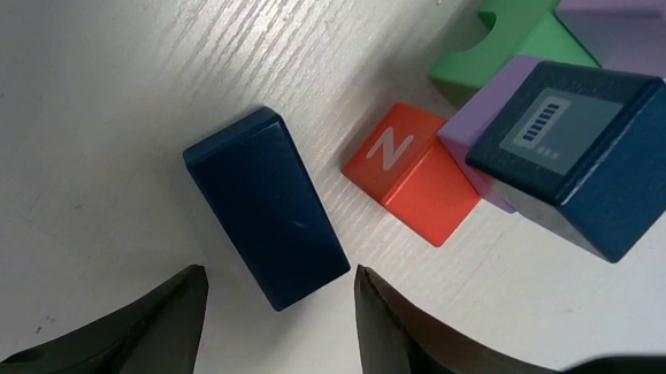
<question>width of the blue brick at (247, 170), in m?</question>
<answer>0.029 m.</answer>
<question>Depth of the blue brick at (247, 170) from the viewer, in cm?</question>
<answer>12.7 cm.</answer>
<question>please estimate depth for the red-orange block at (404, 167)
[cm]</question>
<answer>12.6 cm.</answer>
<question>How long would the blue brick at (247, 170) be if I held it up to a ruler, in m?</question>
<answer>0.060 m.</answer>
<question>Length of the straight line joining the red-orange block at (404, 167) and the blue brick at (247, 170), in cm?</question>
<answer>4.4 cm.</answer>
